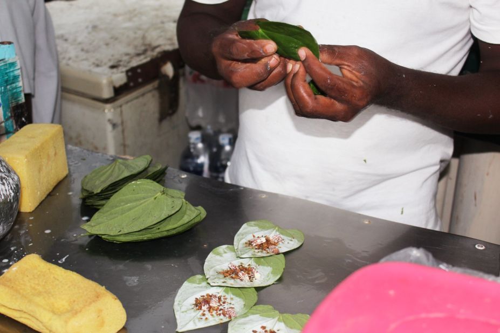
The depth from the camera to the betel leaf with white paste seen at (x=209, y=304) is 41.0 in.
